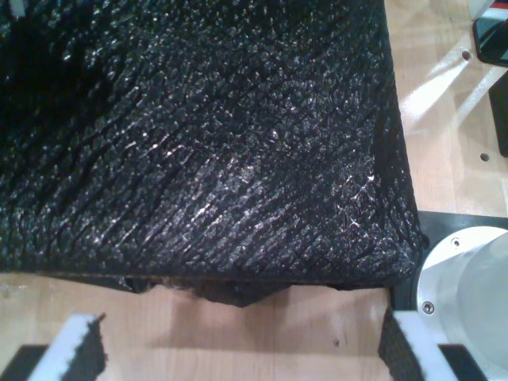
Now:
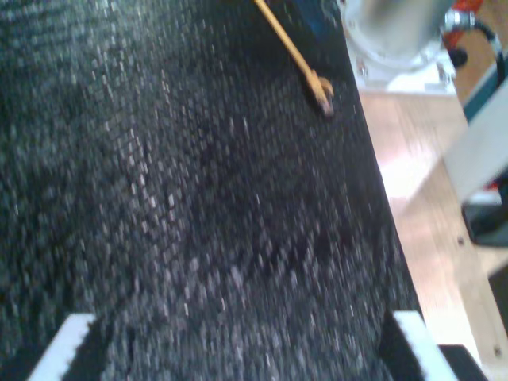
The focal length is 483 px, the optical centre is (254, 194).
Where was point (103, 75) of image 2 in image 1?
out of view
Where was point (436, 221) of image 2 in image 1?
[443, 33]
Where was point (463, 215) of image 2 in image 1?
[475, 30]
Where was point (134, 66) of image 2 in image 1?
out of view
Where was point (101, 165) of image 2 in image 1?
out of view
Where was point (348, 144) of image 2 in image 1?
out of view
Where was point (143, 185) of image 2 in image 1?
out of view
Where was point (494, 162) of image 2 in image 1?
out of view
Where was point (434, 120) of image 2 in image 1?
out of view
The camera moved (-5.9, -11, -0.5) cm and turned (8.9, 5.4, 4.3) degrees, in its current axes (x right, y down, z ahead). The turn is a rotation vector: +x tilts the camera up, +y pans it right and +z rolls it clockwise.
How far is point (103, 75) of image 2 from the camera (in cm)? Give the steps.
Same point in image 1: out of view, so can't triangulate
Depth ≈ 40.0 cm
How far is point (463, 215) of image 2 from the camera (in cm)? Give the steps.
Same point in image 1: (475, 30)
Lens distortion: small
Corrected for the turn = (475, 30) rotated by (-8.9, -5.4, -4.3) degrees = (405, 101)
Disparity in y = 101 − 215 = -114 px
Pixels from centre = 101 − 194 = -93 px
Depth = (focal length × move down − pixels from centre × move ahead) ÷ disparity = (483 × (-11) − (-93) × (-0.5)) ÷ (-114) = (-5313 − 46.5) ÷ (-114) = -5359.5 ÷ (-114) = 47.0 cm
